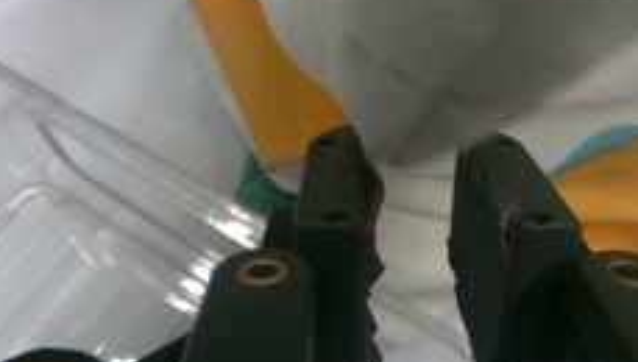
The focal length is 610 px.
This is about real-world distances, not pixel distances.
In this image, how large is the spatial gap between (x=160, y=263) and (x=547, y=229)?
0.487 feet

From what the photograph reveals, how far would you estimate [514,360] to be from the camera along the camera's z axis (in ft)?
0.27

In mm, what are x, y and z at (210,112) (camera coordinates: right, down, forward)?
(-40, -25, 226)

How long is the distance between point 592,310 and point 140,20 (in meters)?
0.23

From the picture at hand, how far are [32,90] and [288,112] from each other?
0.12m

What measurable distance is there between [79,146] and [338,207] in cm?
16.5

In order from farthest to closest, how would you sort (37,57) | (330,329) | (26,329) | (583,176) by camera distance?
(37,57), (26,329), (583,176), (330,329)

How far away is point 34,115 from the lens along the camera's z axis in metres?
0.23

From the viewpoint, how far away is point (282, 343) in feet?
0.20

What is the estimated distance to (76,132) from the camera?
0.22 m

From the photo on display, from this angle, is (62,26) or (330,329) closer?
(330,329)

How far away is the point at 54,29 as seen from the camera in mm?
249

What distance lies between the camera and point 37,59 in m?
0.24

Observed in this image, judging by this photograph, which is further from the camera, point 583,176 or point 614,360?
point 583,176

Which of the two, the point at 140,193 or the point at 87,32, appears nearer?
the point at 140,193

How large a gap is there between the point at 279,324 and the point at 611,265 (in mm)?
41

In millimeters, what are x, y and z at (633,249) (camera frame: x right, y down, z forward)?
(89, 19, 167)

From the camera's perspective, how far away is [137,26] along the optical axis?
24.8 centimetres

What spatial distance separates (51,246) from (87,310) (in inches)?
1.05

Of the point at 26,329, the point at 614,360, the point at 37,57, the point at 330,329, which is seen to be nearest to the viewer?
the point at 614,360

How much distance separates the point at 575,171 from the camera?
0.17 meters

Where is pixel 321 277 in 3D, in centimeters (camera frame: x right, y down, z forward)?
(0.0, 1.2, 7.9)

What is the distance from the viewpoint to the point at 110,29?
0.25 metres
